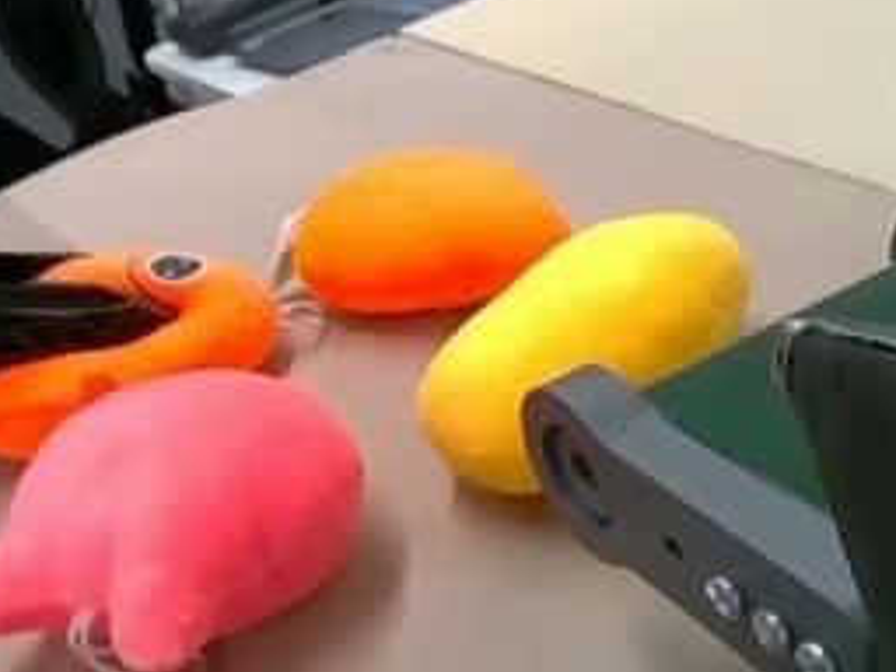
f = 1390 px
Would nudging the camera rightward bring the toy closer to the middle of the view?
Answer: No.
Discarding the one that sits higher in the picture, which of the toy or the smooth orange oval plush is kept?
Answer: The toy.
If a person looks straight into the lens, is the toy on their right side relative to the smooth orange oval plush?
Answer: Yes.
Suppose the picture is drawn on a screen starting at its top row. Which shows up first, the smooth orange oval plush or the toy?
Answer: The smooth orange oval plush.
